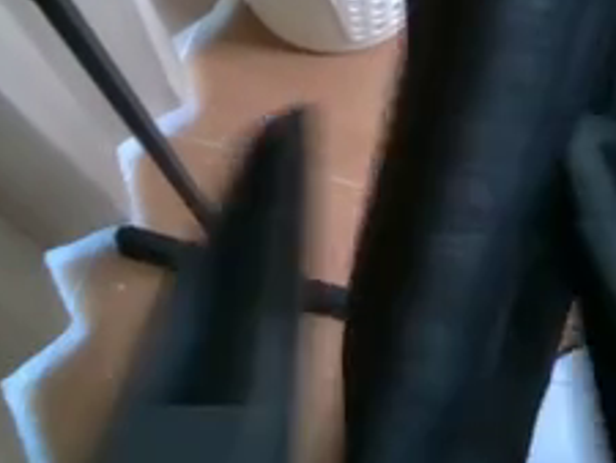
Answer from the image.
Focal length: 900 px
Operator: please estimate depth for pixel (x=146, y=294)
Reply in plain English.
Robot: Along the camera's viewing axis, pixel (x=146, y=294) is 1.30 metres out.
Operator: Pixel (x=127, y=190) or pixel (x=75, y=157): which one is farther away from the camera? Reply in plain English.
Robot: As for pixel (x=127, y=190) and pixel (x=75, y=157), the farther away is pixel (x=127, y=190).
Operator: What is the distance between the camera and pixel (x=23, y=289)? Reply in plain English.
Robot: The distance from the camera to pixel (x=23, y=289) is 1.19 metres.
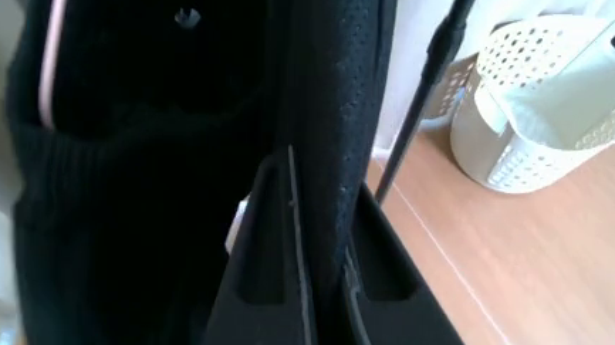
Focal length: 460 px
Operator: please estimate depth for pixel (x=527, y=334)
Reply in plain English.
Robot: Along the camera's viewing axis, pixel (x=527, y=334) is 1.18 metres out.
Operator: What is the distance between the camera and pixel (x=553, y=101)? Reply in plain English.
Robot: The distance from the camera to pixel (x=553, y=101) is 1.35 metres.
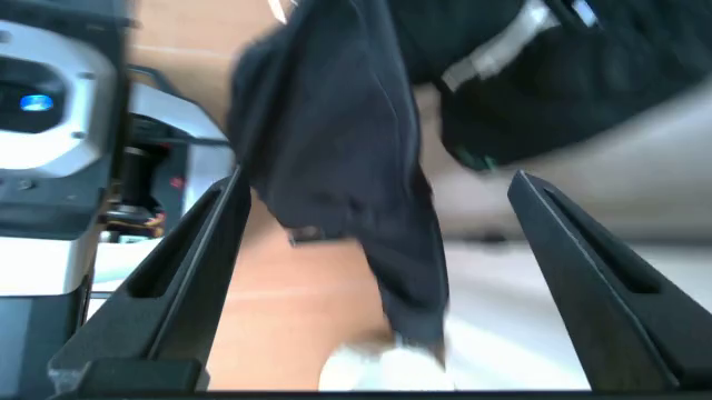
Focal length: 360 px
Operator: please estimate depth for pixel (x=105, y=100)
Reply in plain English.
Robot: Along the camera's viewing axis, pixel (x=105, y=100) is 0.36 metres out.
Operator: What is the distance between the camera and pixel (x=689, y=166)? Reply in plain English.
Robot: The distance from the camera to pixel (x=689, y=166) is 0.48 metres.
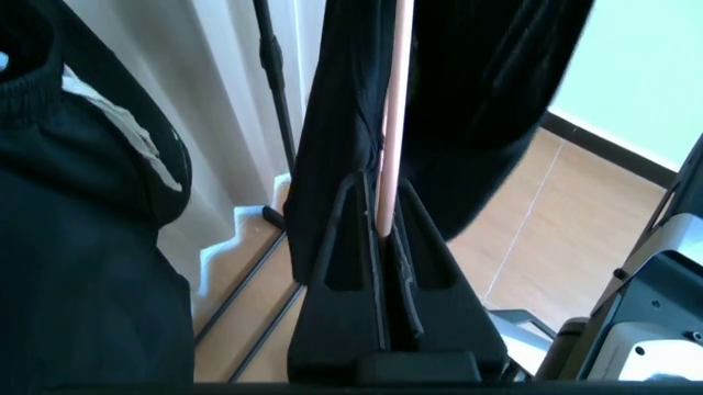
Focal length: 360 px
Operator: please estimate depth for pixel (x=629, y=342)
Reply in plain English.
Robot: Along the camera's viewing axis, pixel (x=629, y=342) is 0.30 metres out.
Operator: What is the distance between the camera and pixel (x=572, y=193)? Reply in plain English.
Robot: The distance from the camera to pixel (x=572, y=193) is 1.36 metres.
